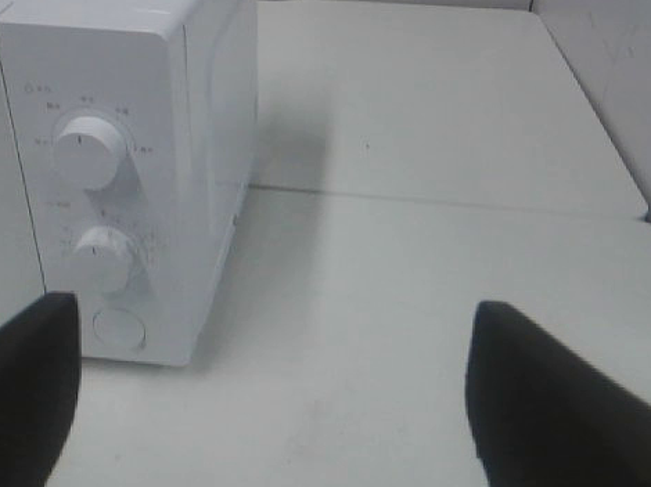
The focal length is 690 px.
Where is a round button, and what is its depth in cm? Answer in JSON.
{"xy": [89, 145], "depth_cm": 36.8}
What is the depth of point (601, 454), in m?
0.08
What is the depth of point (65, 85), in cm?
36.7
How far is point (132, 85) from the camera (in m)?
0.36
